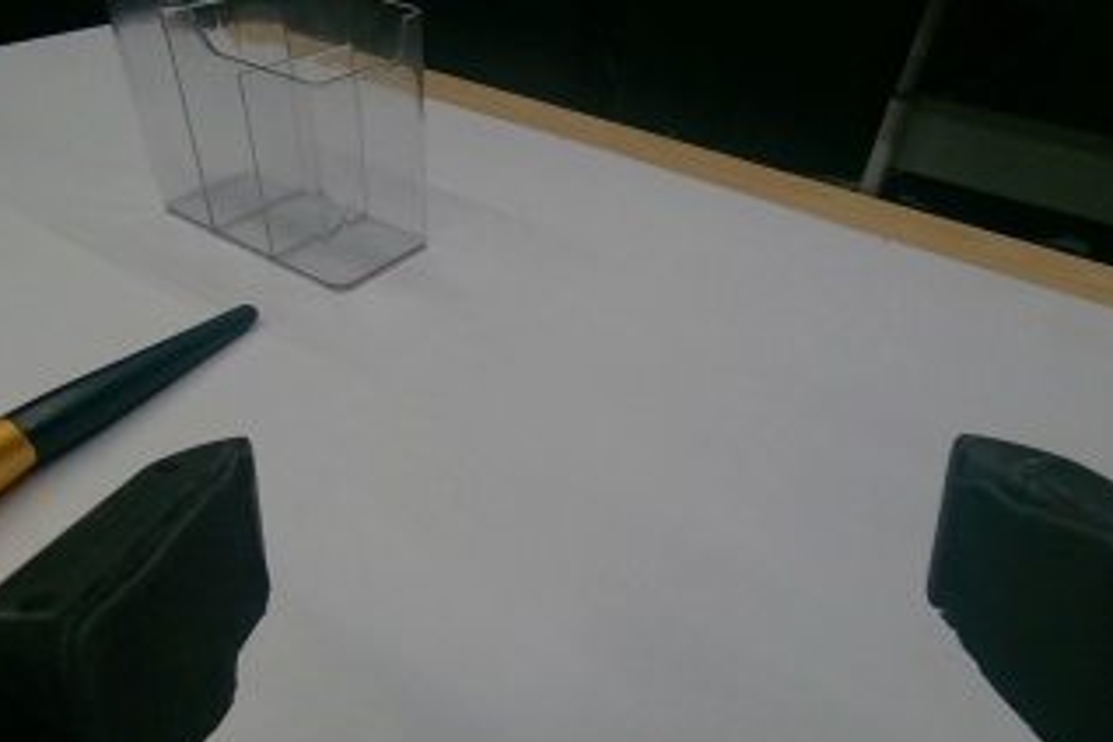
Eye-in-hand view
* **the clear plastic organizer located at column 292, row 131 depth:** 282 mm
